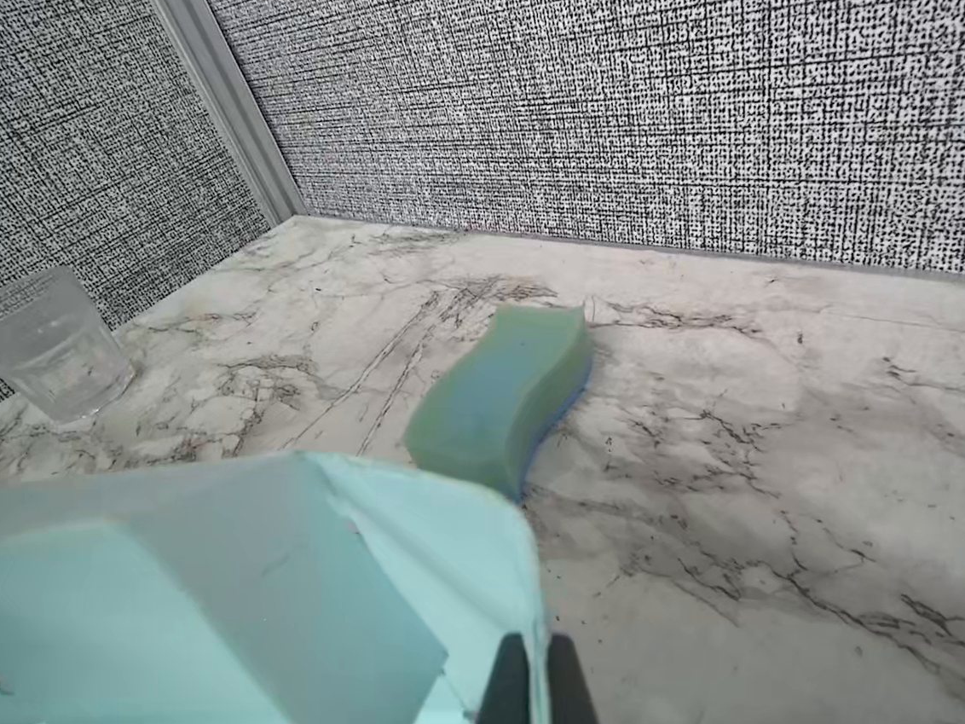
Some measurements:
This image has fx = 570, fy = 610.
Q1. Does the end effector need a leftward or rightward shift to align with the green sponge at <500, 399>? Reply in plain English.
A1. To reach the green sponge at <500, 399>, the hand has to go left.

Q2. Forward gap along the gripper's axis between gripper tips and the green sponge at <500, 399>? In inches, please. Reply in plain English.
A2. Ignoring sideways offset, the green sponge at <500, 399> is ahead of the fingertips along the tool axis by 7.0 inches.

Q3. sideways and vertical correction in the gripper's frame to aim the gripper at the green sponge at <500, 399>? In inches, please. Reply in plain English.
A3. To center the green sponge at <500, 399> on the tool axis, the gripper moves 0.7 inches left and 2.5 inches down.

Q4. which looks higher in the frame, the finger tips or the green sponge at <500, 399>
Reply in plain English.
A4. The green sponge at <500, 399> is higher in the frame.

